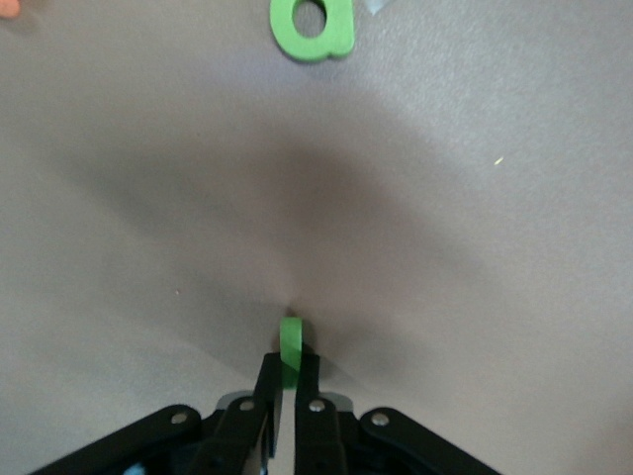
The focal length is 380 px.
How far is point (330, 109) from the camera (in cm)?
12.7
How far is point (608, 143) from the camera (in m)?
0.127
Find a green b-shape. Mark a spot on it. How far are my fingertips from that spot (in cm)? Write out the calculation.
Where the fingertips would meet: pixel (293, 378), depth ≈ 16.4 cm
Green b-shape: pixel (334, 42), depth ≈ 11.4 cm
Ahead = object depth − fingertip depth = 11.4 − 16.4 = -5.0 cm
Right of the fingertips ≈ 1.6 cm
Down from the fingertips ≈ -11.9 cm
Distance = √(ahead² + right² + down²) = √((-5.0)² + 1.6² + (-11.9)²) = 13.0 cm
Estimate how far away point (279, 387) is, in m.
0.140
